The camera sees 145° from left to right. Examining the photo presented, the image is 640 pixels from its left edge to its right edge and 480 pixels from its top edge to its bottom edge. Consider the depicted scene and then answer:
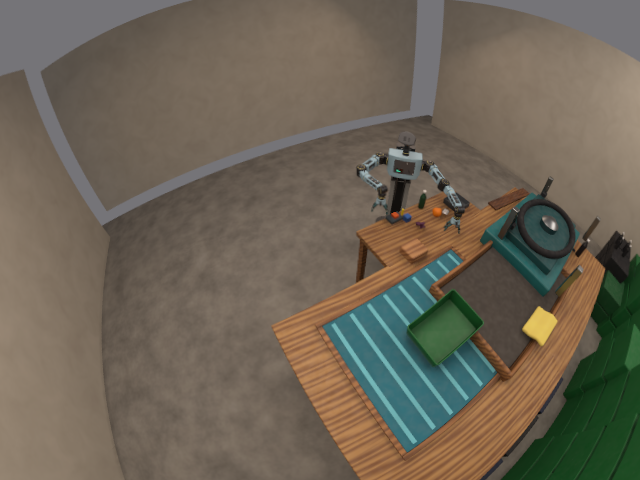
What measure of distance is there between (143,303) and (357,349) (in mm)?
2791

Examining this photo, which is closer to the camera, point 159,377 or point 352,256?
point 159,377

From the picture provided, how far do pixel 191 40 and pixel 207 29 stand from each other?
0.344 meters

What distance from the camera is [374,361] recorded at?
4.470ft

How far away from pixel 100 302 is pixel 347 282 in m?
3.471

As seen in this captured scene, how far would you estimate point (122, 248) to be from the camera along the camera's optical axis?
334.6cm

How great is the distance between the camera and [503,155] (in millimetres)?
4301

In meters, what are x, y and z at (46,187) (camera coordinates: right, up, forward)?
(-3.600, 0.691, 1.872)

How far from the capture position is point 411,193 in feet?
12.454

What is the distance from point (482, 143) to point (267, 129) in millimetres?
4877

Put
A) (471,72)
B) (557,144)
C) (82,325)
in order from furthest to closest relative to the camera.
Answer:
(471,72)
(557,144)
(82,325)

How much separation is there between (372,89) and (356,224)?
4307 mm

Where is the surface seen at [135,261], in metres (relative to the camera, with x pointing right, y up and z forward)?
(-2.806, -0.327, 3.139)

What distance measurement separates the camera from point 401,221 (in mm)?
2171

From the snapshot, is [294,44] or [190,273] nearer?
[190,273]

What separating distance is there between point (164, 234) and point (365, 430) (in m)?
3.787

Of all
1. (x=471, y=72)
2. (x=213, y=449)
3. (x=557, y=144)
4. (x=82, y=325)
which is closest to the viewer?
(x=213, y=449)

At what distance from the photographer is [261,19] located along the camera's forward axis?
3.374 metres

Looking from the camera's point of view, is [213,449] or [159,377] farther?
[159,377]

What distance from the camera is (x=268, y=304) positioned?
263.4cm

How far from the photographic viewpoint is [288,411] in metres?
1.867

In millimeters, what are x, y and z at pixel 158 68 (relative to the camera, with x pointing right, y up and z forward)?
(-2851, 3027, 3106)

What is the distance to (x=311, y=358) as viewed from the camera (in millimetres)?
1421
